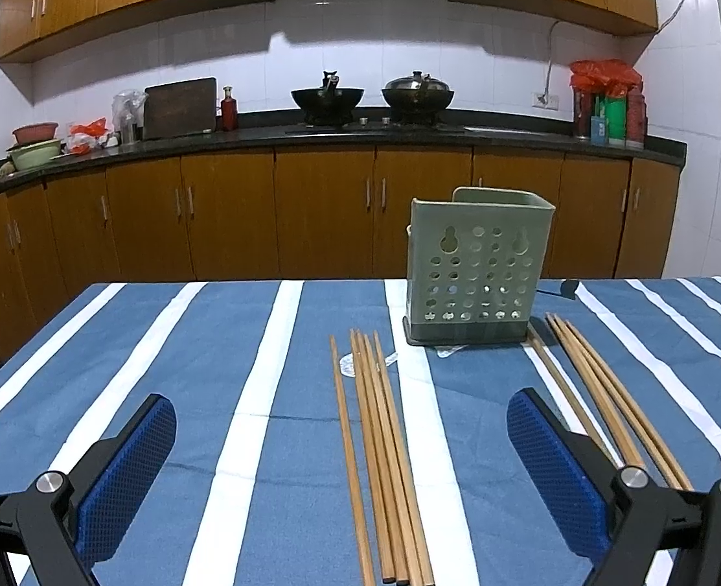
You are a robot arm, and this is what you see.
depth to pixel (x=661, y=358) ... 34 centimetres
depth to the pale green perforated utensil holder at (x=475, y=269) ... 35 centimetres
depth to pixel (x=640, y=183) ... 147 centimetres
depth to the dark kitchen counter at (x=408, y=135) ... 139 centimetres
depth to the blue-and-white striped tablecloth at (x=227, y=364) ... 35 centimetres
